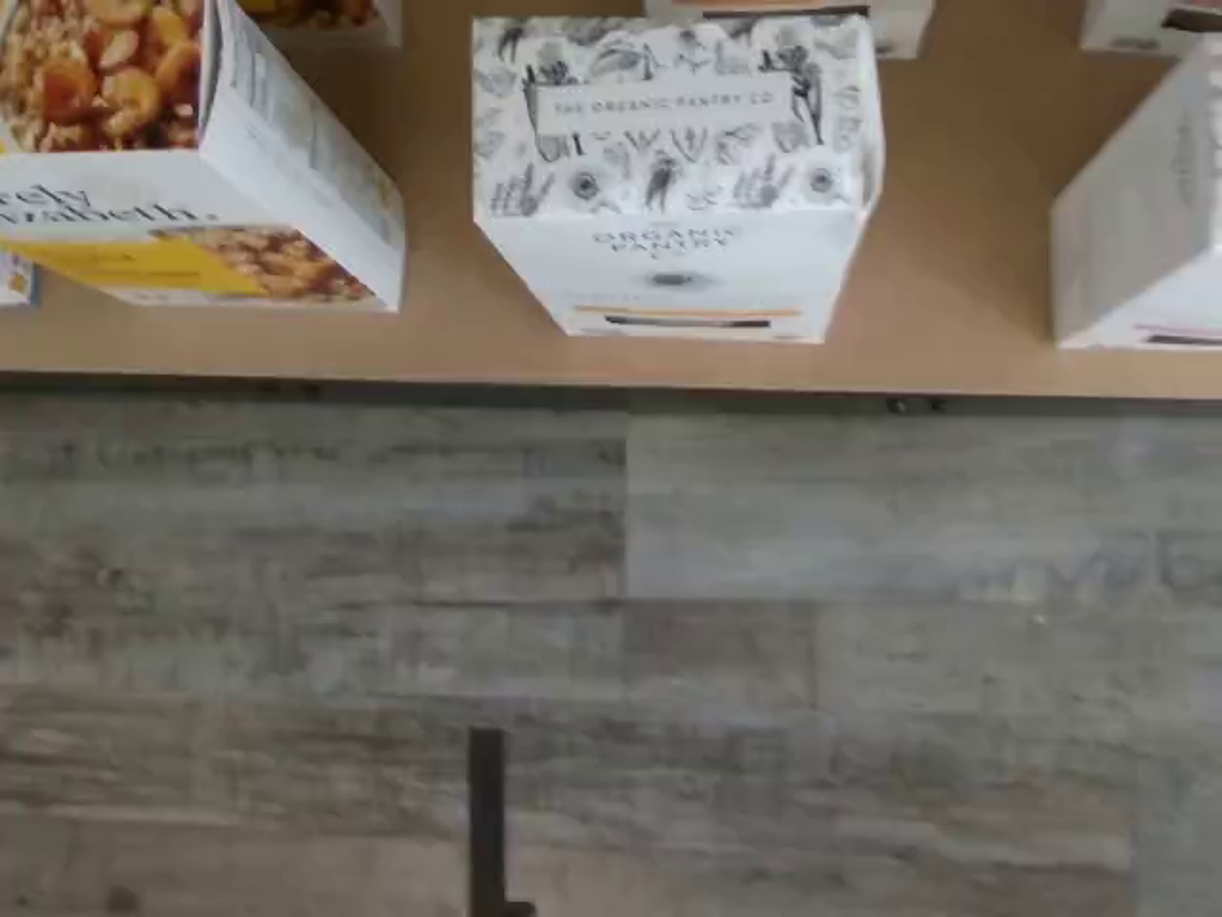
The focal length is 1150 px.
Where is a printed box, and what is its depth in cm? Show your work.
Pixel: (680, 176)
Endpoints: (474, 179), (881, 179)
Apparent size = 881 - 474 = 407 px
Actual size: about 12.3 cm
Distance = focal length * actual size / apparent size = 1150 * 12.3 / 407 = 34.8 cm
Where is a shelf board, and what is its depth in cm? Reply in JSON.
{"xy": [1003, 109], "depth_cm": 52.3}
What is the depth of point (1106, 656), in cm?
56.5
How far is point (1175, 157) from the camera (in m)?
0.365
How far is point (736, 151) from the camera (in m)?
0.342
